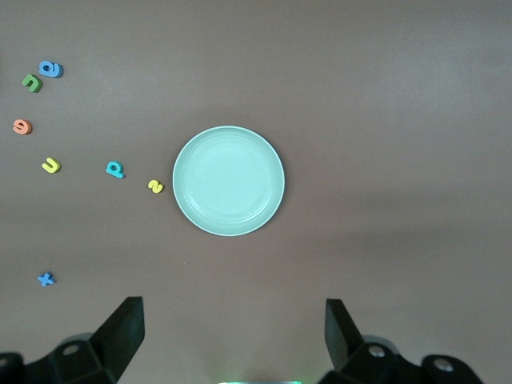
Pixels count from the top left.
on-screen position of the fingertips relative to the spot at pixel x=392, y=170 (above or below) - Below.
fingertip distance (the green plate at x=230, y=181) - 413 mm.
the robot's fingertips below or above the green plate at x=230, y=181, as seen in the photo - Below.
